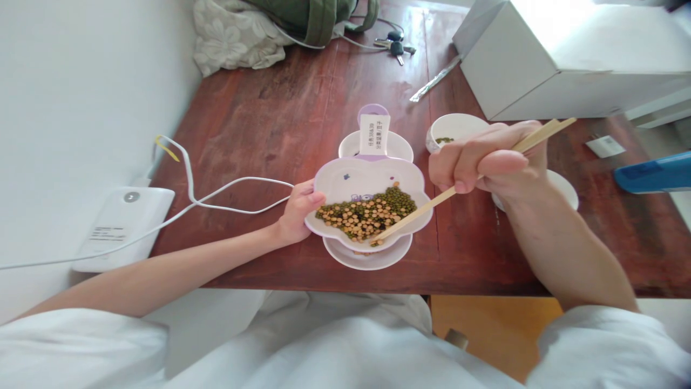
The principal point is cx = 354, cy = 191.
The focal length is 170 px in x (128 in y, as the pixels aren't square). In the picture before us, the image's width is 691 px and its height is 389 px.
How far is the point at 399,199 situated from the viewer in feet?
0.732

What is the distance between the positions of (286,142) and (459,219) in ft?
1.203

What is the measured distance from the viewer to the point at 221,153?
0.985ft

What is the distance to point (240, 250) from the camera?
21.8 centimetres

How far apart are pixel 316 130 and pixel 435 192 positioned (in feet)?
0.905

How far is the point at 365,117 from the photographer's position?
6.52 inches

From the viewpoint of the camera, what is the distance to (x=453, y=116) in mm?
300

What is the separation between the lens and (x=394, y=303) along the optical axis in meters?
0.368

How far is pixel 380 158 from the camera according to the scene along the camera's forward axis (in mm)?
177

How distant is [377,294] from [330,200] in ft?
1.166

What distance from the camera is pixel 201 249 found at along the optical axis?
21.3cm

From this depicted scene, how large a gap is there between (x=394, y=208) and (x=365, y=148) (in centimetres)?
10.8

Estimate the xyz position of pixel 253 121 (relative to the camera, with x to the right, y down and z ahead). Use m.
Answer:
(-0.192, -0.176, 0.326)

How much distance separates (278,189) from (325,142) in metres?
0.146

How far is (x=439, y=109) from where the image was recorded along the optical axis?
0.379 meters

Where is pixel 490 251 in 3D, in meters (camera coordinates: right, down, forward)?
(0.232, 0.136, 0.291)

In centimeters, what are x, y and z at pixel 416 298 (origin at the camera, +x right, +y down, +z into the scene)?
(15.2, 34.5, 41.6)
